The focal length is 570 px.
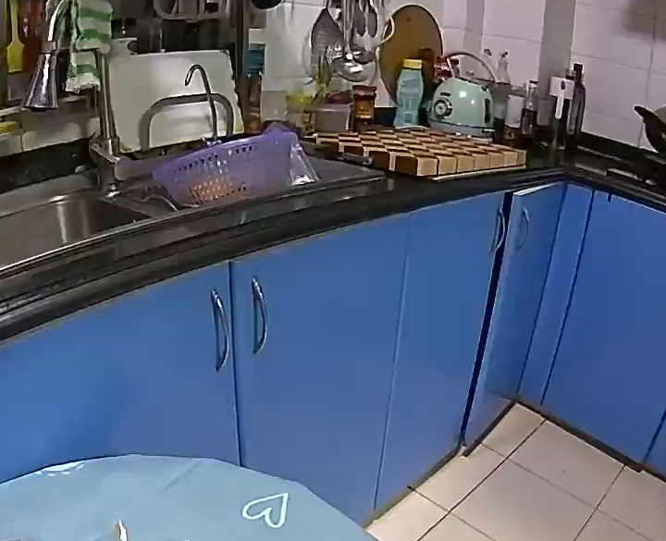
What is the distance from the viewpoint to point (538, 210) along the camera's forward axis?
4.307ft

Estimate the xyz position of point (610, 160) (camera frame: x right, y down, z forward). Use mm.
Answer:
(866, -392, 1647)

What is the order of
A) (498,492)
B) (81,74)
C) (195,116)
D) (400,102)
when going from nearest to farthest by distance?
(81,74) → (195,116) → (498,492) → (400,102)

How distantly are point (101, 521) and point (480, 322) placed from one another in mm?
998

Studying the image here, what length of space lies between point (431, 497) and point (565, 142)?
47.06 inches

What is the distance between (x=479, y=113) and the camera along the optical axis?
150.0 cm

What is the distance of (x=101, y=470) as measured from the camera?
0.523 meters

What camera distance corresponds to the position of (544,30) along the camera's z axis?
1.596 m

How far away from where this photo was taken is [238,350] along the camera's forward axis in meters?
0.728

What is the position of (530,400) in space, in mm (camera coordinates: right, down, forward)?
(608, 379, 1639)

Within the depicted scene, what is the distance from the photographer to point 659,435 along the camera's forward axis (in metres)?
1.340

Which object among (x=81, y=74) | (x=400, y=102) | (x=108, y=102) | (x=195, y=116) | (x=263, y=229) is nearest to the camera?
(x=263, y=229)

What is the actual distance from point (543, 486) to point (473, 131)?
96.8 cm

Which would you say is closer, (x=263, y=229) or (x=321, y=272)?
(x=263, y=229)

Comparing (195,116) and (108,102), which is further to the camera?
(195,116)

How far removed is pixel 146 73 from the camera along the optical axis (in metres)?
0.988

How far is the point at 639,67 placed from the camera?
1.628 metres

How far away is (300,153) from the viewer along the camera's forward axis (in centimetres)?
94.6

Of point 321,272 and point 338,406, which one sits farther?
point 338,406

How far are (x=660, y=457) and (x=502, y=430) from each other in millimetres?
481

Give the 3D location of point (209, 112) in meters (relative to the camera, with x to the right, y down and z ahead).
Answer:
(-0.241, -0.326, 1.100)

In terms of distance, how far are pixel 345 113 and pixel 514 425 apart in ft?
3.287

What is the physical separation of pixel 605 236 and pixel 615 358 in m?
0.335
